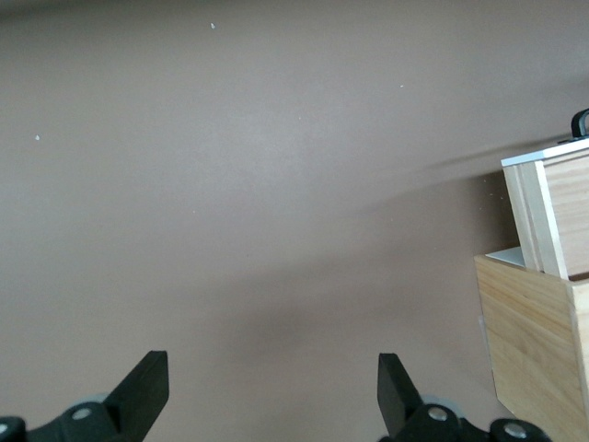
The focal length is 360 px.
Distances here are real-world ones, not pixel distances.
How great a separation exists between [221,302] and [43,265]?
0.29 metres

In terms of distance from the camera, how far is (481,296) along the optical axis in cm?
58.7

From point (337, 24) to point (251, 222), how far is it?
336mm

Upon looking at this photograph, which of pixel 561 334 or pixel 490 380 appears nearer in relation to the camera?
pixel 561 334

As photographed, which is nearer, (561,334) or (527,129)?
(561,334)

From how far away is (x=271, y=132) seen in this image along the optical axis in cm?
56.0

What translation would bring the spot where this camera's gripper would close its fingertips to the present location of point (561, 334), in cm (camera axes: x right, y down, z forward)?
(32.0, 6.6, 24.9)

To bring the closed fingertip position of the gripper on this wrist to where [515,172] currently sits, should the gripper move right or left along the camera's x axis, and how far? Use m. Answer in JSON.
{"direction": "right", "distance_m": 0.288}

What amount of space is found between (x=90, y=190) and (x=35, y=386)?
33.8 centimetres

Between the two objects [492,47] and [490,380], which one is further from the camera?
[490,380]

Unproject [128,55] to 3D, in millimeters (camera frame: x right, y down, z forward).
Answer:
(-260, -260, 543)

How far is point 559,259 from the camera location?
16.32 inches

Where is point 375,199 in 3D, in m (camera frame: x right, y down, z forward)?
(0.125, -0.041, 0.574)

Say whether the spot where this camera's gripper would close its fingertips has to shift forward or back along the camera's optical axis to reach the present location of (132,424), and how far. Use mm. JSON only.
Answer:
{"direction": "back", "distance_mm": 45}

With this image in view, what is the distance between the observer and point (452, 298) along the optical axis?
59.1 cm

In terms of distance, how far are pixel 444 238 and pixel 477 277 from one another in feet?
0.28

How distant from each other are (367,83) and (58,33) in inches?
18.86

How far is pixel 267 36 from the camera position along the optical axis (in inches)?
21.57

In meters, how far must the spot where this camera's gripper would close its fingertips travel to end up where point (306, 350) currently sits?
0.45

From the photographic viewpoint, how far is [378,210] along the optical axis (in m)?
0.57

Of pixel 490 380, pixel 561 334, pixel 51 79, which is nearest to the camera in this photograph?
pixel 561 334

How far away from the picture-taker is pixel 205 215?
56.8 cm

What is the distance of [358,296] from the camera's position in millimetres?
586

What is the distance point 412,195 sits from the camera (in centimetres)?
57.5

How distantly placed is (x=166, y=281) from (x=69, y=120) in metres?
0.29

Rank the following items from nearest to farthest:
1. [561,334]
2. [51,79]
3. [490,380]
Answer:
[561,334] → [51,79] → [490,380]

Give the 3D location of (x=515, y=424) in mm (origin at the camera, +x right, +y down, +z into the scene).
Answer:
(59, 54, 96)
